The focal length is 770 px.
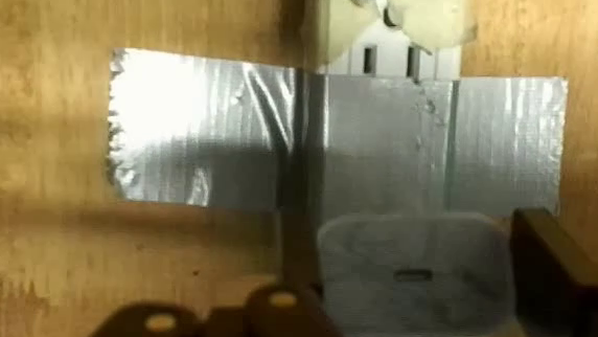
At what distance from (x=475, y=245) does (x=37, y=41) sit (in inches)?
5.88

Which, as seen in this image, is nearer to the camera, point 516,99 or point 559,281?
point 559,281

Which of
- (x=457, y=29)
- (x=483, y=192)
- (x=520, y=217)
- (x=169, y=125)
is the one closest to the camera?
(x=520, y=217)

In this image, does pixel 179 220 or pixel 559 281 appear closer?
pixel 559 281

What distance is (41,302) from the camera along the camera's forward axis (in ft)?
0.827

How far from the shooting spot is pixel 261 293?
0.414 feet

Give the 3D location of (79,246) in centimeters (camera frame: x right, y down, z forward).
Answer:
(-7.2, 2.6, 25.1)

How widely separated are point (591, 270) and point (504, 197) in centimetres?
13.3

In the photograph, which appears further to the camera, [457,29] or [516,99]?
[516,99]

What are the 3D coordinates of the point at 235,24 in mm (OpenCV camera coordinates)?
(-20, -45, 247)

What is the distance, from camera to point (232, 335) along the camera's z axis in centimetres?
12.3

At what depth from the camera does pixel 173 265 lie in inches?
10.10

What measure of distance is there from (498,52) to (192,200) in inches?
4.47

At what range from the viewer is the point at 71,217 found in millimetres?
249

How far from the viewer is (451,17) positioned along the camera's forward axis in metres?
0.227

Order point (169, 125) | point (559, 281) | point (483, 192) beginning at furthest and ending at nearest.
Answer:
point (483, 192), point (169, 125), point (559, 281)

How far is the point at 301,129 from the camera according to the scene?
0.246 metres

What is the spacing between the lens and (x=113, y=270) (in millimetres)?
254

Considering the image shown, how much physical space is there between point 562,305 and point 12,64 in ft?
0.585

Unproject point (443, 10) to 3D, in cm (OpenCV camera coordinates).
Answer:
(4.2, -4.5, 22.7)

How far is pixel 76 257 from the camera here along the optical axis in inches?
9.90

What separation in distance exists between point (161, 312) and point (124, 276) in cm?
14.4

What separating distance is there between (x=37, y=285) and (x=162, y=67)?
0.083 m
